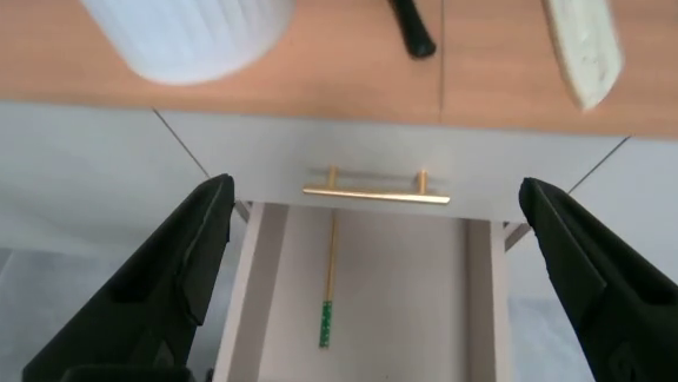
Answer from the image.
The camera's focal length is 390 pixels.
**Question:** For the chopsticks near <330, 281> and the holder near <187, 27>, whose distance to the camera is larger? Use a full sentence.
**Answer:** Seen from the camera, of the chopsticks near <330, 281> and the holder near <187, 27> the further one is the chopsticks.

